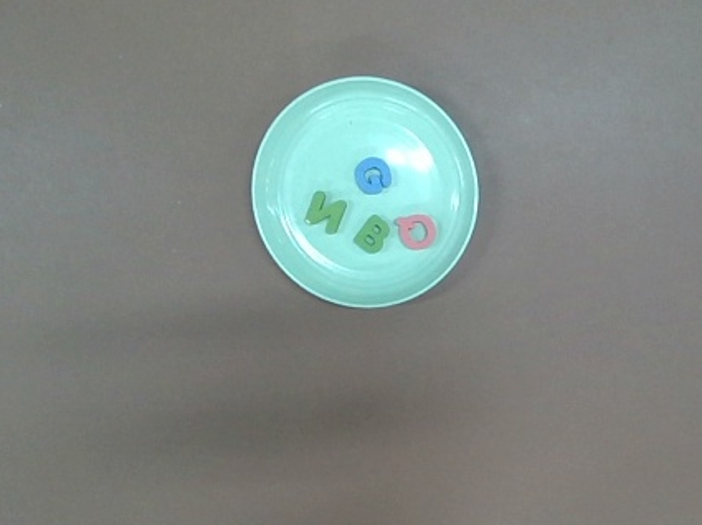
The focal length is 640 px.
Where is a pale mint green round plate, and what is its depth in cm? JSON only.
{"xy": [372, 235], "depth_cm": 58.4}
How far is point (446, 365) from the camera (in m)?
0.62
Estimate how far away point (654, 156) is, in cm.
57.6
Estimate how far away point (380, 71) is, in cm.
56.0
